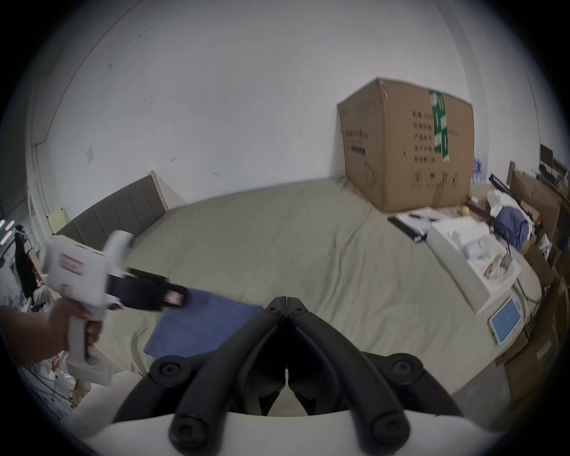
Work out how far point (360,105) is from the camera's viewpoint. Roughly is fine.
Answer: about 0.56 m
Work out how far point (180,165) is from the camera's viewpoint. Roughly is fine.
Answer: about 1.11 m
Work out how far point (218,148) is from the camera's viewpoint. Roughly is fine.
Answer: about 1.05 m
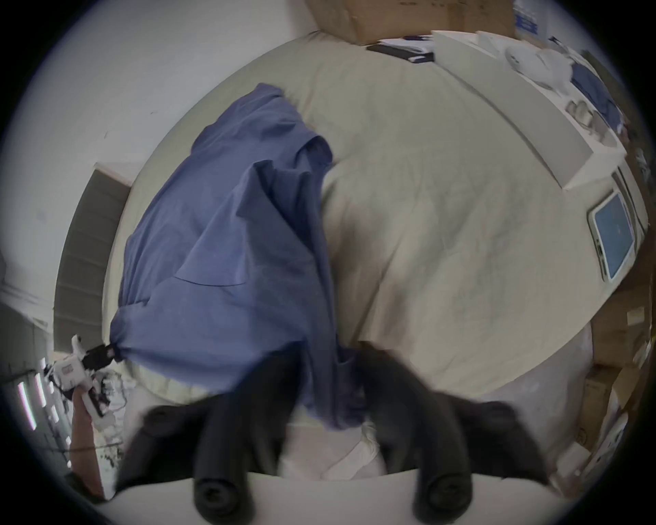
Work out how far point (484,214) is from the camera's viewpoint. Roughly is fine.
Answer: about 0.11 m
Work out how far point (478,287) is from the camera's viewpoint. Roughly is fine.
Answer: about 0.11 m
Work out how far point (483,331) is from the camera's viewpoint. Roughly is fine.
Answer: about 0.10 m
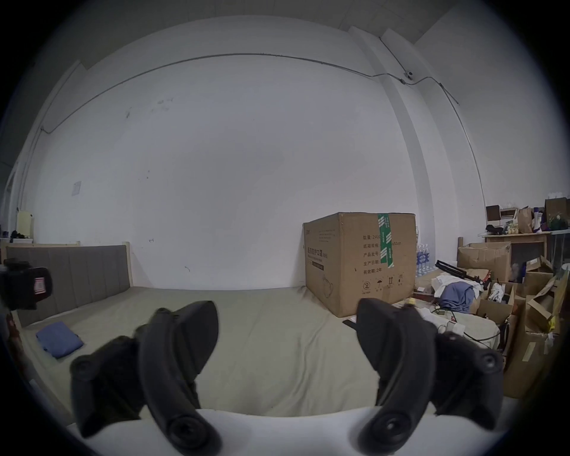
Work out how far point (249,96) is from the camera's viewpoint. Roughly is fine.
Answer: about 1.32 m
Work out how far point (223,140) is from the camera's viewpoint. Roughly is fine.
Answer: about 1.26 m
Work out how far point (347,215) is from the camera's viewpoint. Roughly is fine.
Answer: about 0.73 m
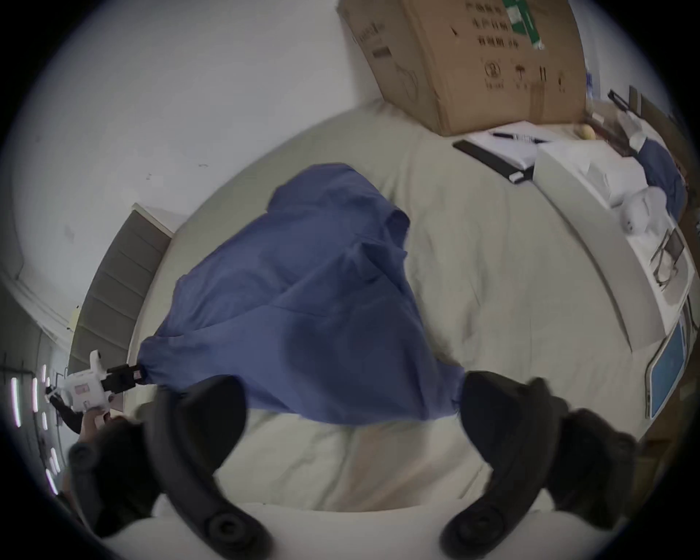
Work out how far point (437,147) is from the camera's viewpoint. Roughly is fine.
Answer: about 0.32 m
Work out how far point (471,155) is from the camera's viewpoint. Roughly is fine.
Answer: about 0.28 m
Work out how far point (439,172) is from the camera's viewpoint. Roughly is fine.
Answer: about 0.29 m
